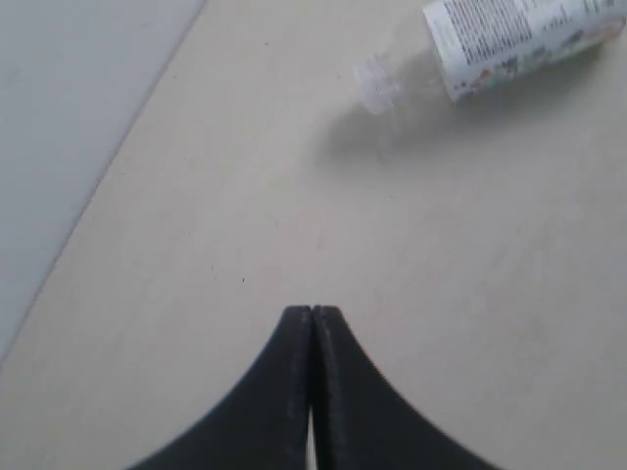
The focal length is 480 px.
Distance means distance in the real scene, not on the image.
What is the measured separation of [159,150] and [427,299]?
0.27 metres

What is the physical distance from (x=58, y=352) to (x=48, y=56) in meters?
0.28

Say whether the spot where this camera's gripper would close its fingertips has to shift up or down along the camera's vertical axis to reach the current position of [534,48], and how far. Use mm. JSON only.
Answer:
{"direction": "up", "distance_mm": 132}

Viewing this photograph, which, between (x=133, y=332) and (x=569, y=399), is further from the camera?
(x=133, y=332)

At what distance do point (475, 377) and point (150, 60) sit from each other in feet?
1.19

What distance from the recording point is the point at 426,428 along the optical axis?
0.07 m

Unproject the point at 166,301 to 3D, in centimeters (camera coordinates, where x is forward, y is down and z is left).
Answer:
(42.7, 7.8, 12.8)

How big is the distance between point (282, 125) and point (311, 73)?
48 millimetres

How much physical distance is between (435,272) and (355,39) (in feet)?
0.64

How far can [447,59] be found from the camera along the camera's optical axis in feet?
0.99

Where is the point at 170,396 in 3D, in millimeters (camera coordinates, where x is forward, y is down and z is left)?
(419, 158, 121)

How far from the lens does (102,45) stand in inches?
14.30

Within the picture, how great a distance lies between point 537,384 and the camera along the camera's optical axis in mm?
326

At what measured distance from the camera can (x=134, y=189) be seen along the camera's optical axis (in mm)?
446

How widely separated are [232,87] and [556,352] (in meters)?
0.32

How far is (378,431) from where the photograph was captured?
6.8 centimetres

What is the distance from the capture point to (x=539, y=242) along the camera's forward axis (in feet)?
1.09

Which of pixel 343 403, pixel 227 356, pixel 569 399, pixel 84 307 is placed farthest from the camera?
pixel 84 307

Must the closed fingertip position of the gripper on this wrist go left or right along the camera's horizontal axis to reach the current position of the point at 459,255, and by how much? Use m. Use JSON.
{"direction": "right", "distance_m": 0.105}

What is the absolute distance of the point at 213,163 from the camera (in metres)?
0.42

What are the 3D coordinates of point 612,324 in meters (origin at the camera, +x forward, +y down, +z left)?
(0.314, 0.072, -0.195)

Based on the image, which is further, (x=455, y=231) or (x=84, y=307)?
(x=84, y=307)

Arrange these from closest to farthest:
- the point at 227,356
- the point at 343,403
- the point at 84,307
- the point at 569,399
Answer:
the point at 343,403
the point at 569,399
the point at 227,356
the point at 84,307

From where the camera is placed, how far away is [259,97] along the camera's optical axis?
0.41m

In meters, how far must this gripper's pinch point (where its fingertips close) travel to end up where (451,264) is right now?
0.25

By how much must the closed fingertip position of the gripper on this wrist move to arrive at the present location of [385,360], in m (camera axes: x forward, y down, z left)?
(0.240, 0.078, -0.054)

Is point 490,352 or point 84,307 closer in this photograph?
point 490,352
